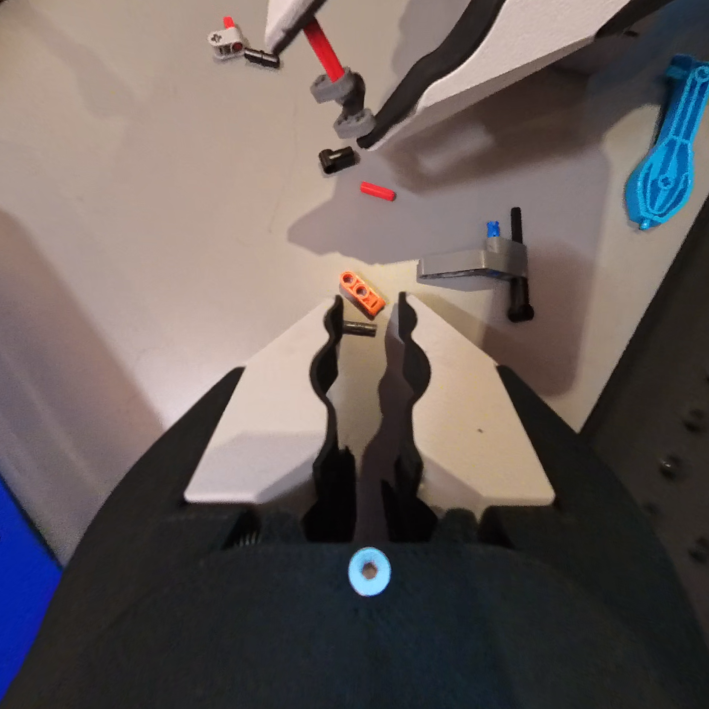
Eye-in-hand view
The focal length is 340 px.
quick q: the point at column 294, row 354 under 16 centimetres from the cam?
Yes
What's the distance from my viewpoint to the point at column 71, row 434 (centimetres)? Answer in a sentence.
The point at column 71, row 434 lies at roughly 15.6 centimetres from the camera.
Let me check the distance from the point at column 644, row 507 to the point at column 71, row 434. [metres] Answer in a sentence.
Taking depth into account, the point at column 644, row 507 and the point at column 71, row 434 are 0.238 metres apart.
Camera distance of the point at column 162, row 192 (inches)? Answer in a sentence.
The point at column 162, row 192 has a depth from the camera of 6.3 inches.
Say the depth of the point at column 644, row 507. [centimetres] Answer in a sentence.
From the lens, the point at column 644, row 507 is about 13.5 centimetres away.
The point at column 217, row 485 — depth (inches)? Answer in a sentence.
Seen from the camera, the point at column 217, row 485 lies at a depth of 2.7 inches.
